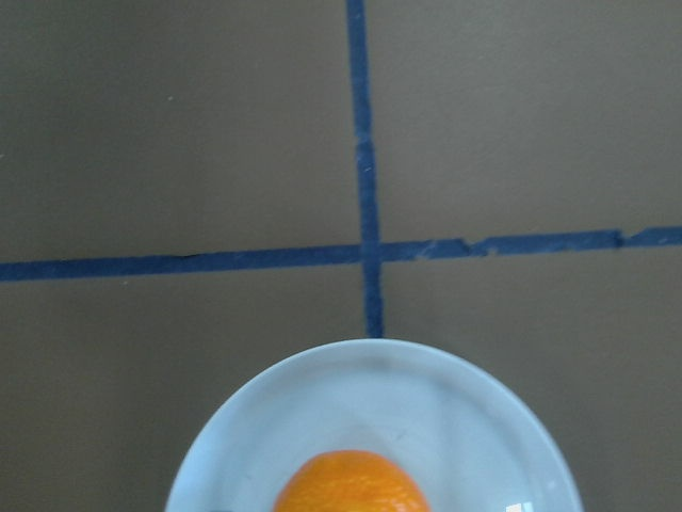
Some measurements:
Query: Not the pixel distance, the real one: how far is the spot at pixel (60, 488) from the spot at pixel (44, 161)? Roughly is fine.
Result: About 17 centimeters.
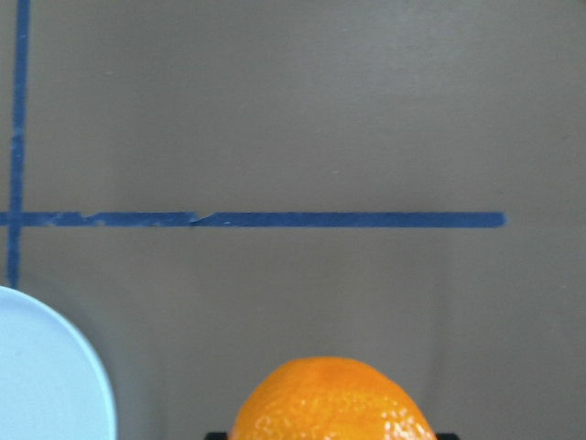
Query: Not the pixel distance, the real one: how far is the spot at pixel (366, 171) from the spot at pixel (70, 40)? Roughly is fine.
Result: About 23 centimeters.
